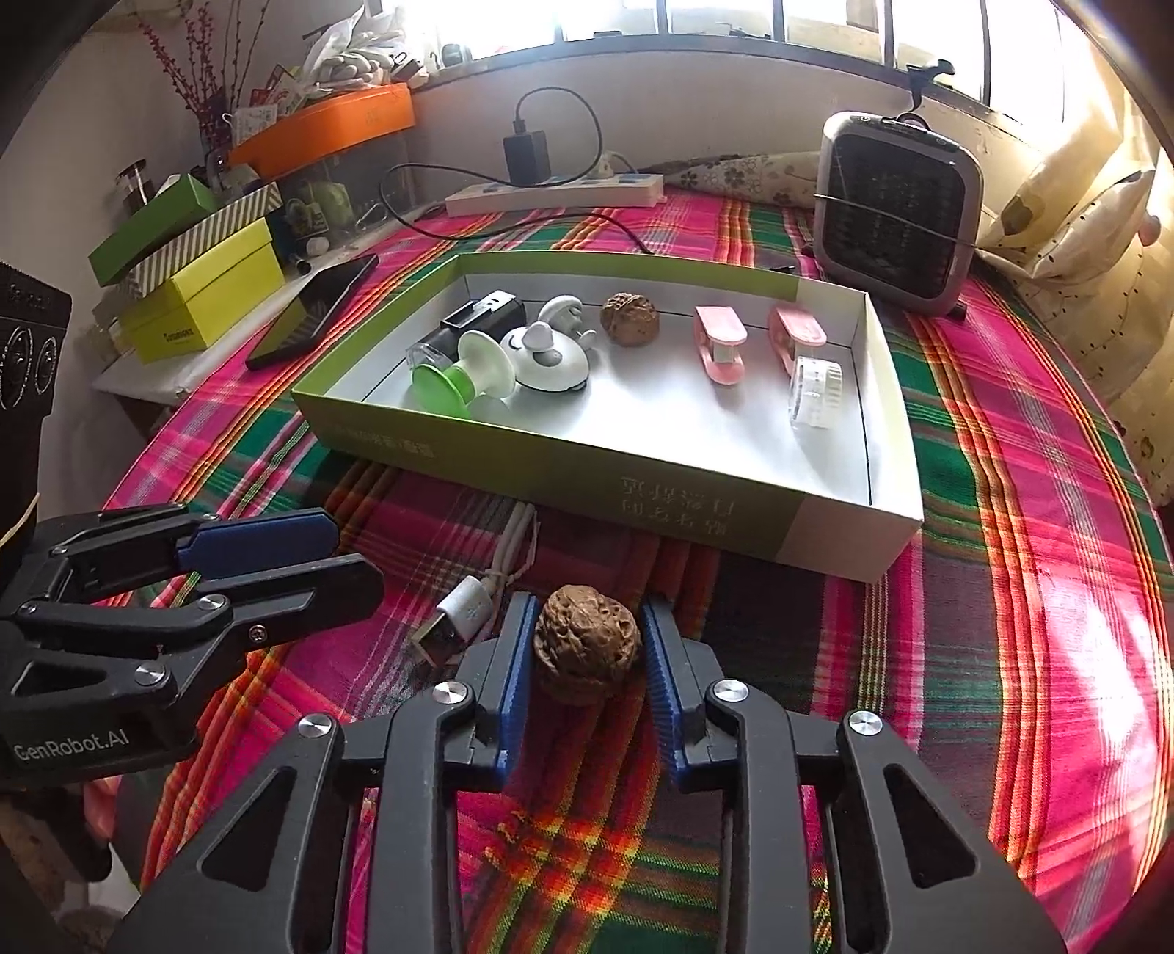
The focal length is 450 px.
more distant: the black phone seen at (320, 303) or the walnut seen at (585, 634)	the black phone
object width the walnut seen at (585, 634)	2.4 cm
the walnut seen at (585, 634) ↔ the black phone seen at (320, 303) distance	35.5 cm
